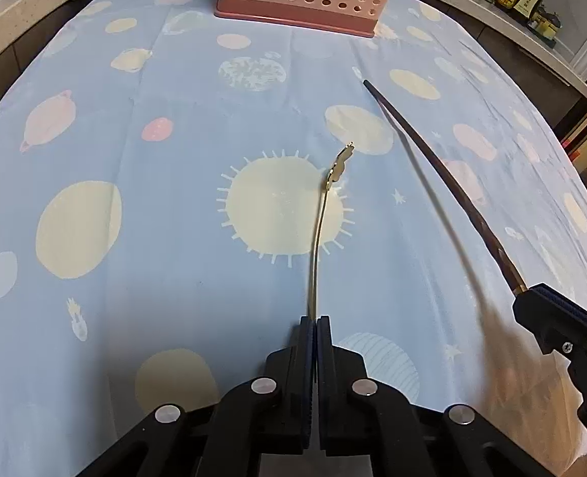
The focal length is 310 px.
Q1. Does the camera see pixel [231, 408] from a shorter distance than pixel [78, 147]?
A1. yes

Q2. Does the camera see pixel [486, 57] from a shorter distance than pixel [85, 248]?
A2. no

Q3. Does the camera see pixel [519, 364] from a shorter distance than pixel [118, 315]?
A3. no

Q4. Estimate how far from the lens pixel [425, 366] is. Reply in plain English.
A4. Close to 5.1 inches.

